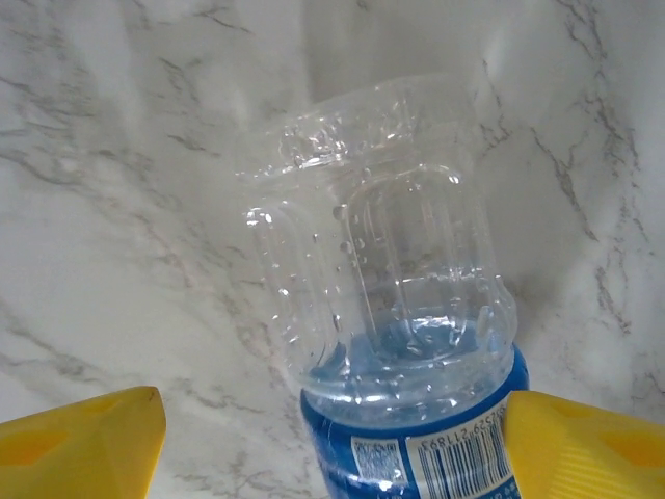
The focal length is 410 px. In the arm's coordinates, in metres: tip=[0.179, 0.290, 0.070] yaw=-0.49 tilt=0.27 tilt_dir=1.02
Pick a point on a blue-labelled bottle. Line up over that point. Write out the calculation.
Blue-labelled bottle: pixel (396, 321)
Spot straight below the gripper: (332, 332)
Gap right in the picture ≈ 0.022 m
Gap up in the picture ≈ 0.005 m
Picture right, in the arm's axes = (cos(yaw), sin(yaw)) = (cos(-0.49), sin(-0.49)) = (0.882, -0.471)
Picture up, in the arm's axes = (-sin(yaw), cos(yaw)) = (0.471, 0.882)
Move = gap right × picture right + gap up × picture up = 0.022 × (0.882, -0.471) + 0.005 × (0.471, 0.882) = (0.022, -0.006) m
Goal = tip + move = (0.179, 0.290) + (0.022, -0.006) = (0.201, 0.284) m
Length of the move = √(0.022² + (-0.006)²) = 0.023 m
Lined up to begin with (within 0.02 m)? 0.023 ≥ 0.02, so no
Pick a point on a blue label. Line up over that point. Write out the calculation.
Blue label: pixel (451, 457)
Spot straight below the gripper: (332, 332)
Gap right in the picture ≈ 0.028 m
Gap up in the picture ≈ -0.011 m
Picture right, in the arm's axes = (cos(yaw), sin(yaw)) = (cos(-0.49), sin(-0.49)) = (0.882, -0.471)
Picture up, in the arm's axes = (-sin(yaw), cos(yaw)) = (0.471, 0.882)
Move = gap right × picture right + gap up × picture up = 0.028 × (0.882, -0.471) + (-0.011) × (0.471, 0.882) = (0.020, -0.023) m
Goal = tip + move = (0.179, 0.290) + (0.020, -0.023) = (0.199, 0.267) m
Length of the move = √(0.020² + (-0.023)²) = 0.030 m
Lined up to begin with (within 0.02 m)? 0.030 ≥ 0.02, so no
